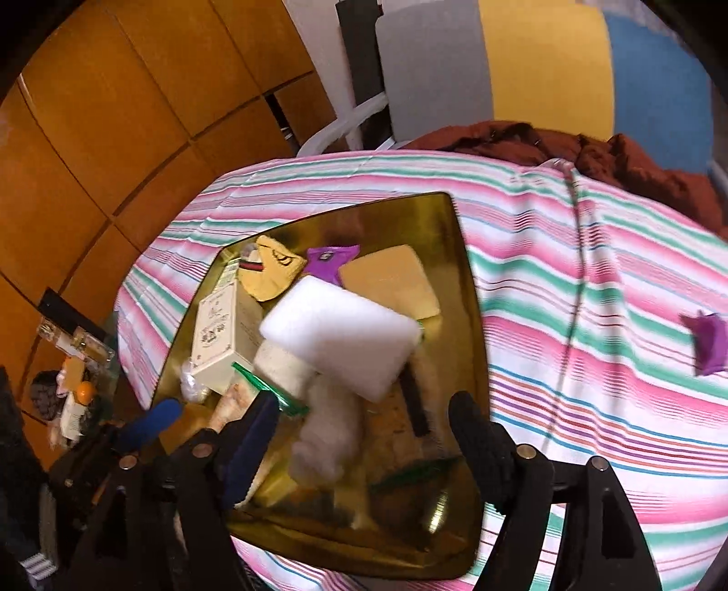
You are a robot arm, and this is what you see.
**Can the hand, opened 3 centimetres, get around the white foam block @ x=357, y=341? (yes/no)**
No

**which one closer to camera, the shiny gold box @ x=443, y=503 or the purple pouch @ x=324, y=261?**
The shiny gold box

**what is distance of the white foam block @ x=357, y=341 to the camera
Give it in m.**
0.17 metres

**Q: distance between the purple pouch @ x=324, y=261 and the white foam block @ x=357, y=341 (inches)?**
5 inches

